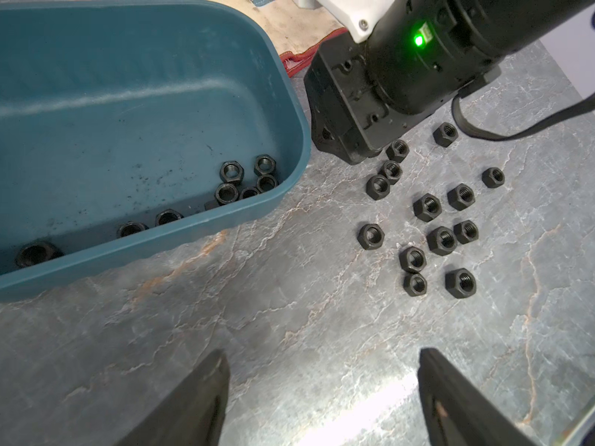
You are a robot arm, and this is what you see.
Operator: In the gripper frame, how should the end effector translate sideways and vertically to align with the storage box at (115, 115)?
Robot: Move the gripper 17 cm left and 7 cm up.
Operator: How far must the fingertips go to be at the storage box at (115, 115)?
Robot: About 25 cm from the storage box at (115, 115).
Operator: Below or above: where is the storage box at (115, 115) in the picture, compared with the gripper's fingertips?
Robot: In the picture, the storage box at (115, 115) is above the gripper's fingertips.
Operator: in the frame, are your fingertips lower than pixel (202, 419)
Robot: No.
